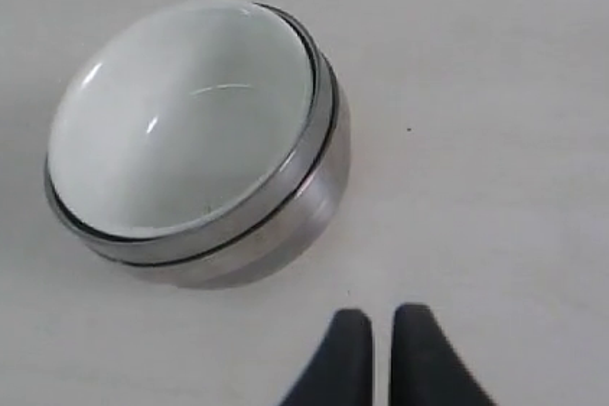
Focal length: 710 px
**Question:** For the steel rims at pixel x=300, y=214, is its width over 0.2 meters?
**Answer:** No.

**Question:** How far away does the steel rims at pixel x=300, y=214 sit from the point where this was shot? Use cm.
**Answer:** That's 31 centimeters.

